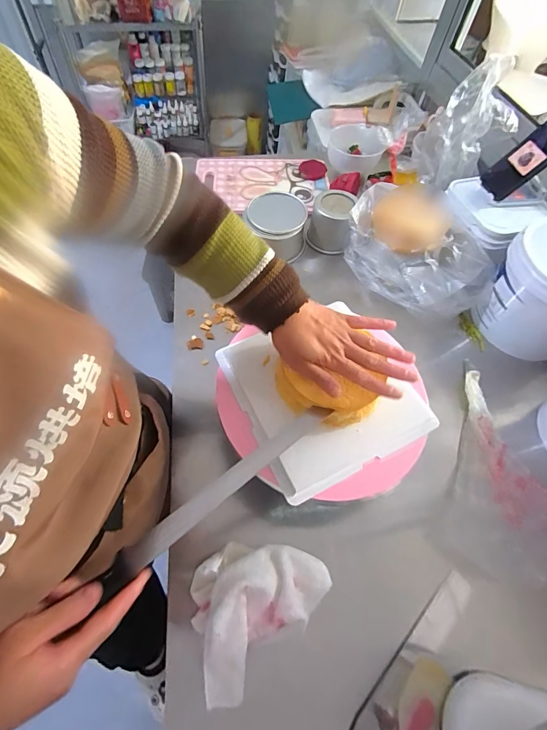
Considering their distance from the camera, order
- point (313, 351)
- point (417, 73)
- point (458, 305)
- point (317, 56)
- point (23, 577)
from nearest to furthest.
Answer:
point (23, 577), point (313, 351), point (458, 305), point (417, 73), point (317, 56)

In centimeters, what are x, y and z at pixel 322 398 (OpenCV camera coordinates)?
(5.5, 3.4, 45.5)

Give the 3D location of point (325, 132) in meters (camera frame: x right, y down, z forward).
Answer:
(0.152, -0.689, 1.000)

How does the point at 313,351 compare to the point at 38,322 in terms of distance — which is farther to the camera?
the point at 313,351

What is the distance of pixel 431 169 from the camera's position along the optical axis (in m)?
0.791

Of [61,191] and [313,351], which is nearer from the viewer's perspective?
[61,191]

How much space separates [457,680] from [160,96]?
6.420 feet

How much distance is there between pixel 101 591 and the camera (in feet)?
1.149

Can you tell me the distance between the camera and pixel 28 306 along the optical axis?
229mm

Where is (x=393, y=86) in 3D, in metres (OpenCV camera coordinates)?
(0.384, -0.899, 1.089)

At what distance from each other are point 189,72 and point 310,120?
825 millimetres

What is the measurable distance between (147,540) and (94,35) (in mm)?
1784

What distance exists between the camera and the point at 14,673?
0.295 metres

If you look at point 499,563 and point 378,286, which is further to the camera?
point 378,286

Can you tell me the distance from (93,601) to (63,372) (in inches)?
8.51

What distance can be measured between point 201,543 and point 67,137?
0.624 metres

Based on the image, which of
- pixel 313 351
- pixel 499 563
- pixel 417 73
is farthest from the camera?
pixel 417 73

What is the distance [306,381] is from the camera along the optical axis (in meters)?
0.459

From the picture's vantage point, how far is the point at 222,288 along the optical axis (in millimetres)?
457

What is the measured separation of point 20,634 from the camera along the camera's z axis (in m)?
0.307

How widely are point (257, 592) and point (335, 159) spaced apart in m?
0.913

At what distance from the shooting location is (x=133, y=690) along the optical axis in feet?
3.432

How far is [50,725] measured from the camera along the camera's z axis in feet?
3.258
